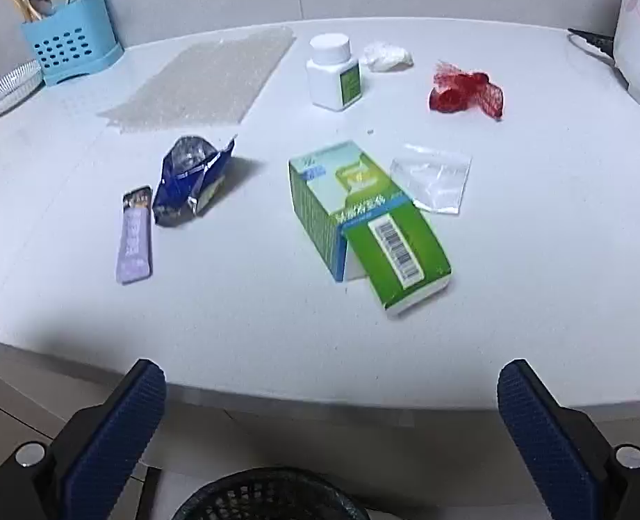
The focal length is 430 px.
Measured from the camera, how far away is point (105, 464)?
74 mm

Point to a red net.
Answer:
(468, 92)

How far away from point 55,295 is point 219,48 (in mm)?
415

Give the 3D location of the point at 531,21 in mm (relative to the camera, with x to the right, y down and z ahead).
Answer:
(310, -352, 504)

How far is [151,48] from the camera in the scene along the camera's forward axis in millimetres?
607

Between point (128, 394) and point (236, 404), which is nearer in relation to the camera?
point (128, 394)

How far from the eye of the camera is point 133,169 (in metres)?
0.388

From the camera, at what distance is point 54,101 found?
55.7 centimetres

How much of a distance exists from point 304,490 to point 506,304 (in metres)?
0.407

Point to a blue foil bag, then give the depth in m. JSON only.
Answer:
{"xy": [190, 183], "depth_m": 0.312}

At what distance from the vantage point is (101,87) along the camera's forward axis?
54.4cm

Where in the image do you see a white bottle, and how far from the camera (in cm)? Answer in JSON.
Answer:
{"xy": [334, 71], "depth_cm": 36.5}

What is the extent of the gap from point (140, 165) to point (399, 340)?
303 millimetres

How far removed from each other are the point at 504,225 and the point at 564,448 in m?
0.237

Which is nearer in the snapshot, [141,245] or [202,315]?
[202,315]

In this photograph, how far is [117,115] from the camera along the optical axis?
46.6 centimetres

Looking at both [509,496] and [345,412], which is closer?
[345,412]

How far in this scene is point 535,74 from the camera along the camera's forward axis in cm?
41.7

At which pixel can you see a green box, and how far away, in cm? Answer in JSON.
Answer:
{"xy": [366, 228], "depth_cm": 23.8}

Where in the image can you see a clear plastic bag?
(430,179)

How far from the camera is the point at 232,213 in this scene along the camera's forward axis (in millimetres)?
327

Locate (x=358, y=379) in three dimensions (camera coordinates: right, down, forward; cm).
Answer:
(2.1, 6.7, 23.1)

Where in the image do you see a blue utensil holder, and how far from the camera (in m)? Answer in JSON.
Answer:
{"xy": [71, 39], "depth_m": 0.544}
